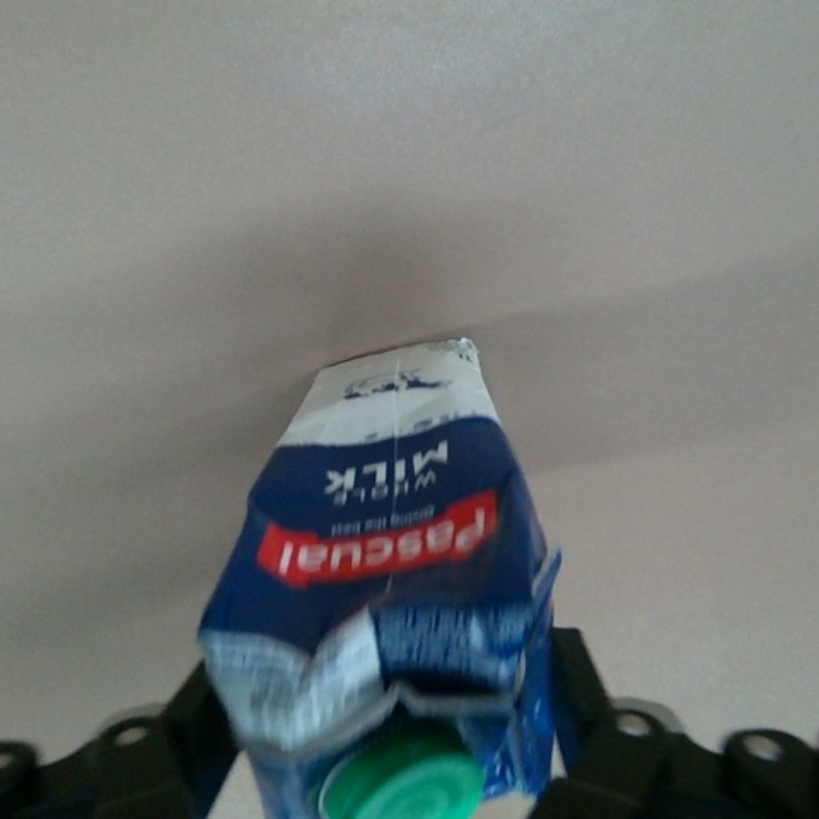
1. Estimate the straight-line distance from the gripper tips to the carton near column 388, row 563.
2.8 cm.
